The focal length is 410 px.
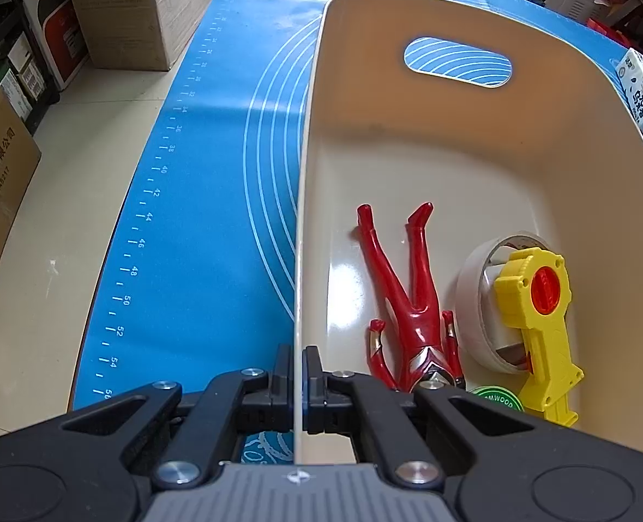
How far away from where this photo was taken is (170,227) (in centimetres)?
25.2

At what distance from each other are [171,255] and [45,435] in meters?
0.194

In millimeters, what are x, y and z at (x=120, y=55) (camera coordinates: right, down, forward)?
(-521, -540, 878)

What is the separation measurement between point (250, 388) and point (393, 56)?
231 millimetres

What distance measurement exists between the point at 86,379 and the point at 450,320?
0.221m

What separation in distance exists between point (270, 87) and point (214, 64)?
0.200 ft

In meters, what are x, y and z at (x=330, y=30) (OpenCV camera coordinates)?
(0.007, -0.133, 0.210)

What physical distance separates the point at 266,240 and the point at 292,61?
18.1cm

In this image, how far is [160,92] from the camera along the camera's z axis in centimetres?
89.2

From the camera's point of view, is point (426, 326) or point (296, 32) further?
point (296, 32)

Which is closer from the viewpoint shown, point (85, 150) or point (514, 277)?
point (514, 277)

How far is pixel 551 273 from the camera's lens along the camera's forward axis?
0.666ft

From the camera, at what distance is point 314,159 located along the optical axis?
10.79 inches

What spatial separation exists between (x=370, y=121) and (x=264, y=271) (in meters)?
0.137

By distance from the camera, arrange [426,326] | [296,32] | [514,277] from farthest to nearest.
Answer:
[296,32] → [426,326] → [514,277]

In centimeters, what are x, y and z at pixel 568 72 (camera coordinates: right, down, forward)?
(17.6, -13.1, 22.6)

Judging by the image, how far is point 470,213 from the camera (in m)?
0.282

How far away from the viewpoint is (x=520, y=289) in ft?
0.629

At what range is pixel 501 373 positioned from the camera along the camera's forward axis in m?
0.223

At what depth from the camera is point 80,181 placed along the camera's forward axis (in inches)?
30.03

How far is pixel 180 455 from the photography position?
0.203ft

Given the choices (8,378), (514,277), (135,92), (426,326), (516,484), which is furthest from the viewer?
(135,92)

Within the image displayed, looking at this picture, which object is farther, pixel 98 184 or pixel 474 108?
pixel 98 184
